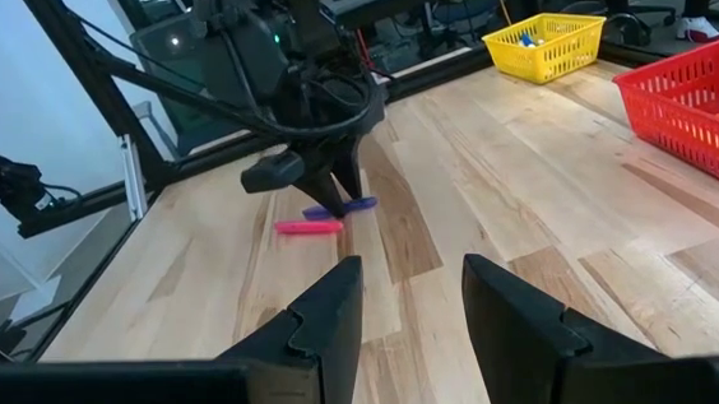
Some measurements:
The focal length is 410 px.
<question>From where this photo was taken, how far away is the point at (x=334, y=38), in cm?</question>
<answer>About 37.2 cm.</answer>
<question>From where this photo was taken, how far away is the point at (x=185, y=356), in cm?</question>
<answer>About 34.7 cm.</answer>
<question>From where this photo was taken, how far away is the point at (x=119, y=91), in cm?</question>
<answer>About 68.7 cm.</answer>
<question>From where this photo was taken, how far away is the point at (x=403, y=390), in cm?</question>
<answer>About 24.8 cm.</answer>
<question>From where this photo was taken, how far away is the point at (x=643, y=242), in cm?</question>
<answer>About 27.5 cm.</answer>
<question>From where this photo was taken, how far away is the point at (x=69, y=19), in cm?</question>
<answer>About 62.4 cm.</answer>
